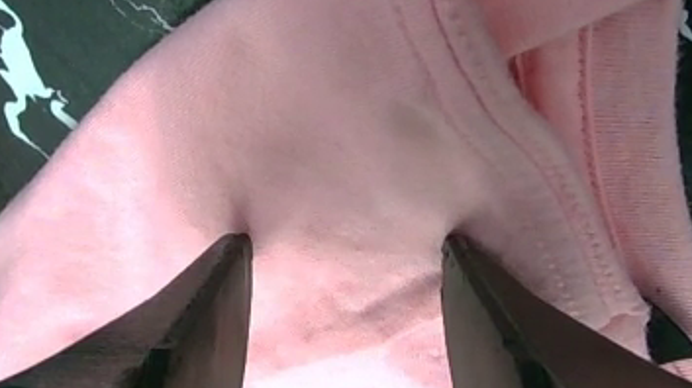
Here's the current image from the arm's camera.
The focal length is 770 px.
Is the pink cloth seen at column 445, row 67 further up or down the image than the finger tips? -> up
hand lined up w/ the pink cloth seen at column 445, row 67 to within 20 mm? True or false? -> false
